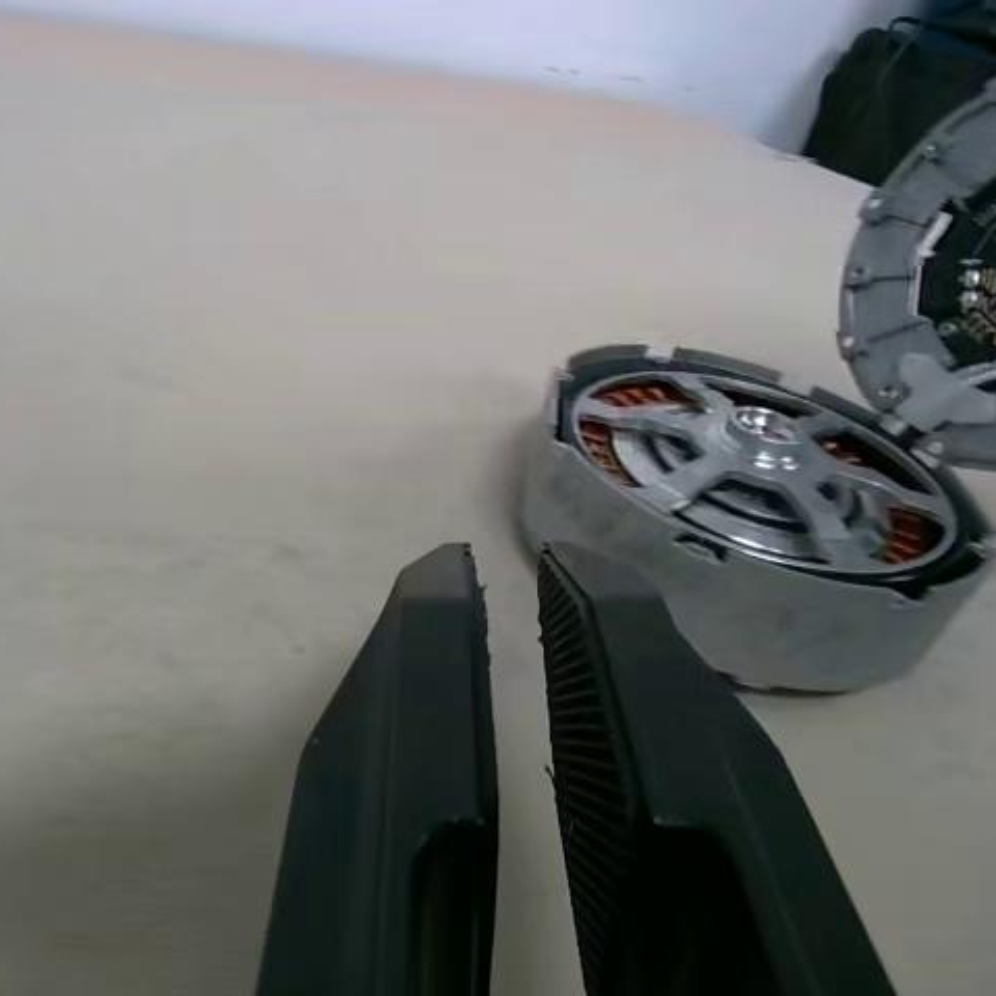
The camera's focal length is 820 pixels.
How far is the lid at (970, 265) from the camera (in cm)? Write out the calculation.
Real size ≈ 7.2 cm
Edge pixels: (970, 102), (970, 463)
Apparent size = 463 - 102 = 361 px
Distance from the camera = focal length × real size / apparent size = 820 × 7.2 / 361 = 16.4 cm
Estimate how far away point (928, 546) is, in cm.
15.6
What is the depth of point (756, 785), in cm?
6.2
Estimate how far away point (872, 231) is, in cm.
17.5
